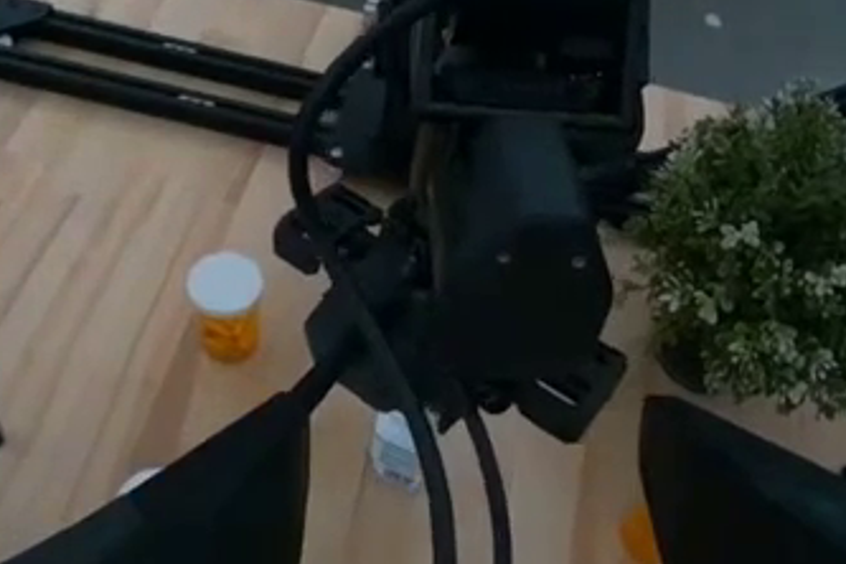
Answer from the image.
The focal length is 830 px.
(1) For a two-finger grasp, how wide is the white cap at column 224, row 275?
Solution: ~5 cm
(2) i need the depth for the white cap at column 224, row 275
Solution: ~50 cm
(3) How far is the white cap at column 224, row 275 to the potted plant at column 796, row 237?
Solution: ~33 cm
